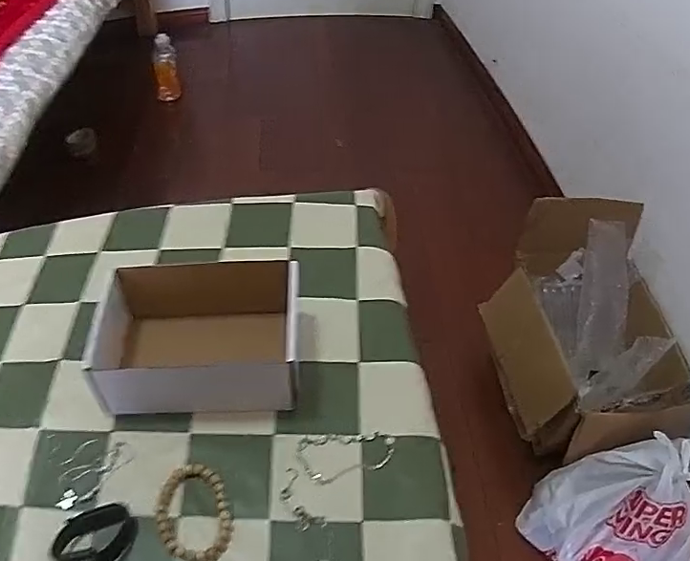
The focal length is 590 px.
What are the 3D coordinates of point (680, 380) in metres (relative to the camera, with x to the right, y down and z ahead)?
(0.562, 0.145, 0.864)

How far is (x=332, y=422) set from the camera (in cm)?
51.4

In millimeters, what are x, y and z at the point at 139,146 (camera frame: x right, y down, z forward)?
(-600, -415, 1647)

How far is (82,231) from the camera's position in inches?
27.35

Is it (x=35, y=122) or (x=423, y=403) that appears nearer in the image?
(x=423, y=403)

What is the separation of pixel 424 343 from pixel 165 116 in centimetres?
115.8

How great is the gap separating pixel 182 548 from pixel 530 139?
1.492m

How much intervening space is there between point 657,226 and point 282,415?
843 millimetres

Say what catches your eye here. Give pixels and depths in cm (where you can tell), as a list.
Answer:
- wooden bead bracelet (191, 517)
- black band (94, 535)
- empty cardboard box (197, 393): 49.6 cm

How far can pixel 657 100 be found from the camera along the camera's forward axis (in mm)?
977

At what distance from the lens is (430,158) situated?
64.31 inches

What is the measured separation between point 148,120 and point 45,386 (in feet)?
4.611

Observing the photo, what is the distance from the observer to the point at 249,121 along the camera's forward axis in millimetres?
1743

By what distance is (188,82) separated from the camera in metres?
1.942

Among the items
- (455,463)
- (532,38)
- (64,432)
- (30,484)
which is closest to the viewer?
(30,484)

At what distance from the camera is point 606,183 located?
47.36 inches

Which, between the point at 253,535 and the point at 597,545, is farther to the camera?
the point at 597,545

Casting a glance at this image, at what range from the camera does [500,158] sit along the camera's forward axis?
1669mm
